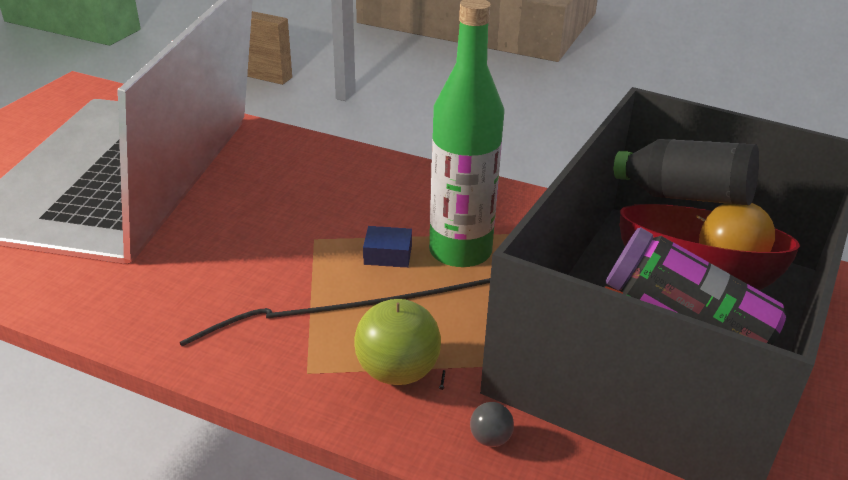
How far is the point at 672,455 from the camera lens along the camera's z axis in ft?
2.36

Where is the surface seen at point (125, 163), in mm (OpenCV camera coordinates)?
(-313, -80, 867)

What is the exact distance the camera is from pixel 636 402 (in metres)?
0.71

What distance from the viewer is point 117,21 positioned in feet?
10.34

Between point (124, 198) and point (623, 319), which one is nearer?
point (623, 319)

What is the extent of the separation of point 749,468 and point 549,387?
178mm

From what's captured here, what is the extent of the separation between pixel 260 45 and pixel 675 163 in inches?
88.96

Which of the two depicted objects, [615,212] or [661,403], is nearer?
[661,403]

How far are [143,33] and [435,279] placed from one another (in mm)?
2706

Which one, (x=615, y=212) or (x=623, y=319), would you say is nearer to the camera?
(x=623, y=319)

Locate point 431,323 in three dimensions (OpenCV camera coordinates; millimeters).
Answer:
(7, 79, 787)

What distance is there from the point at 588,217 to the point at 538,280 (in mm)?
283

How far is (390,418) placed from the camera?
0.78 m

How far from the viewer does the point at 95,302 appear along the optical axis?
2.952ft

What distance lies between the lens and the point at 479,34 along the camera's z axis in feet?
2.69

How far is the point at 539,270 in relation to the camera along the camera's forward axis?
0.69 metres

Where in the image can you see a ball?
(492, 424)

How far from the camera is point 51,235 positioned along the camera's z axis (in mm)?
977
